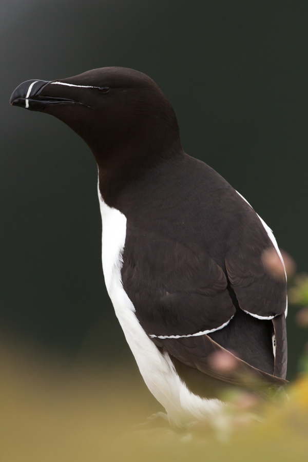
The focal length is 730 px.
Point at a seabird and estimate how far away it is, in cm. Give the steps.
Pixel: (174, 244)
Endpoints: (92, 72), (238, 385)
Size in the image = √((238 - 92)² + (385 - 72)²) = 345 px
Real size ≈ 30.5 cm
Distance = focal length · real size / size in the image = 730 · 30.5 / 345 = 64.5 cm
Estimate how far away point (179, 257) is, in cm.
61.6
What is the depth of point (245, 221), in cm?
65.3
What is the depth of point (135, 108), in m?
0.655
